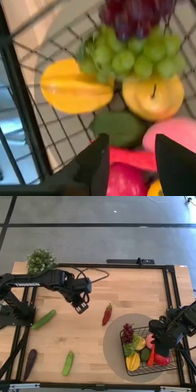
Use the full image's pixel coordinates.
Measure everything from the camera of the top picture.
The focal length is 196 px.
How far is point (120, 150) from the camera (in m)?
0.218
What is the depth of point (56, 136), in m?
0.320
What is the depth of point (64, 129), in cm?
31.6
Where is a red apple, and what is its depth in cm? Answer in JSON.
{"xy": [124, 190], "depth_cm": 20.7}
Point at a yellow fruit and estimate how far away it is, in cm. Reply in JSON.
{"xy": [73, 90], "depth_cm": 23.3}
